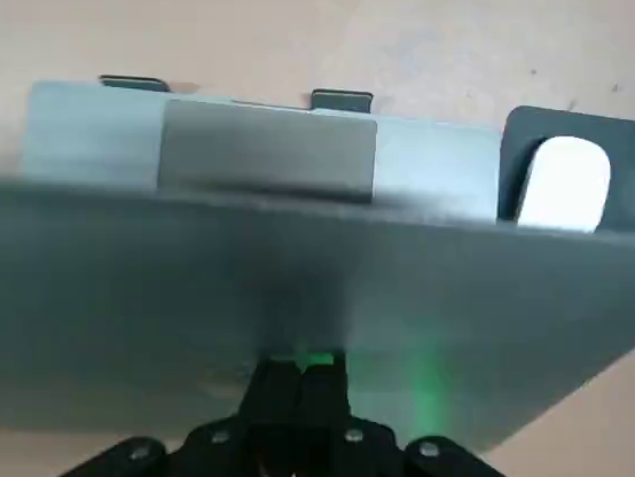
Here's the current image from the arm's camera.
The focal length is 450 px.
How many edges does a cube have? A cube has twelve edges.
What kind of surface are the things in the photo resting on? They are resting on a light tan, smooth tabletop.
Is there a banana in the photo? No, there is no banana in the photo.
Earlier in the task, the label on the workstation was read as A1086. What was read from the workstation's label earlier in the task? The workstation's label was read as A1086.
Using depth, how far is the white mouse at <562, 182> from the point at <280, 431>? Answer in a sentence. As the crow flies, the white mouse at <562, 182> to the point at <280, 431> is 27.5 cm.
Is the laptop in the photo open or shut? Open
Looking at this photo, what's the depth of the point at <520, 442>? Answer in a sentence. By my estimate, the point at <520, 442> is 38.5 cm from the camera.
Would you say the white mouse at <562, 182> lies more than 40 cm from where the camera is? No.
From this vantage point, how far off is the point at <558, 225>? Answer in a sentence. Seen from the camera, the point at <558, 225> lies at a depth of 30.6 cm.
